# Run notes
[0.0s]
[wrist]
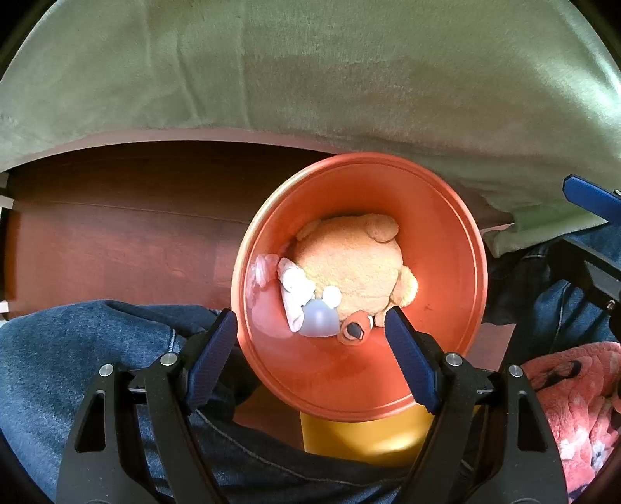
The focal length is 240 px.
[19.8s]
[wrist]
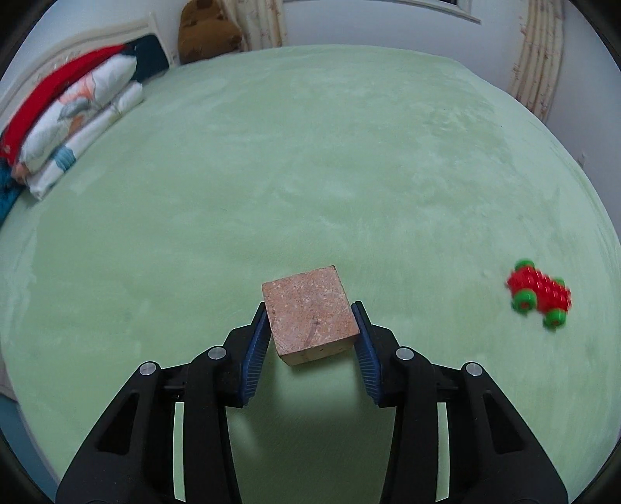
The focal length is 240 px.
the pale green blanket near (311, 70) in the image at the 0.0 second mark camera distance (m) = 0.113
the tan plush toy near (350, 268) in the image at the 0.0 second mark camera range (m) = 0.318
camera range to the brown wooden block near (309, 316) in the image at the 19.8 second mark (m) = 0.098
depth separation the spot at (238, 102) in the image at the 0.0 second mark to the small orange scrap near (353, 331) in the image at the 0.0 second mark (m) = 0.178
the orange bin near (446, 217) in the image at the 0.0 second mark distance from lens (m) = 0.211
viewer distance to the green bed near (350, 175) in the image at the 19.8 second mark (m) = 0.213
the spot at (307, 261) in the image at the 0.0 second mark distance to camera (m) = 0.329
